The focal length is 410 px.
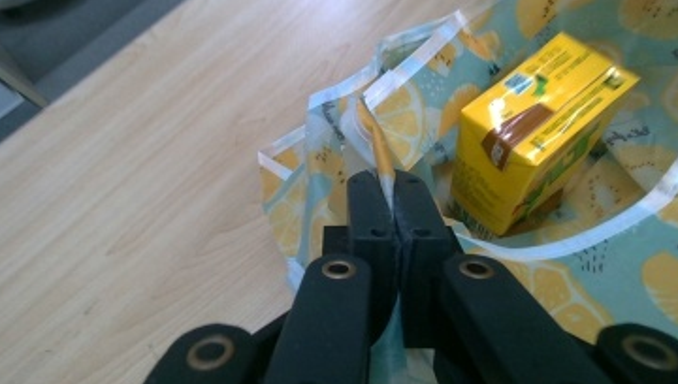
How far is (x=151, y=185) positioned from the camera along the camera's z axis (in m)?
0.322

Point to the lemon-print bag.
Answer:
(675,266)

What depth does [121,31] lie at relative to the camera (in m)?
1.343

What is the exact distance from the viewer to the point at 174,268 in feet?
0.945

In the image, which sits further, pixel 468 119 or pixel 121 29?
pixel 121 29

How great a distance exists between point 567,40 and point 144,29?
1445 millimetres

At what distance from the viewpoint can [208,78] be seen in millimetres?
363

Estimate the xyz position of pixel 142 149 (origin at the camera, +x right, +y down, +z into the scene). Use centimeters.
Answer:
(-16.5, -3.6, 34.1)

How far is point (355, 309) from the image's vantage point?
63 mm

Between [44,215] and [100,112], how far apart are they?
103mm

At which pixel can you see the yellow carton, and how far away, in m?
[533, 125], 0.166 m

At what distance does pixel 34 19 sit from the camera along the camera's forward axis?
57.49 inches

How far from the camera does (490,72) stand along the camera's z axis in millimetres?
187

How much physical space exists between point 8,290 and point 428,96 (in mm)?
335

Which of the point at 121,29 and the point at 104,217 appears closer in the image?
the point at 104,217

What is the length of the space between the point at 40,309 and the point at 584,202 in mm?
374

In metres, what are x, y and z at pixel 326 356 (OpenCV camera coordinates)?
(-0.002, 0.022, 0.054)

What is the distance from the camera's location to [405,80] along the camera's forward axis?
0.164 m
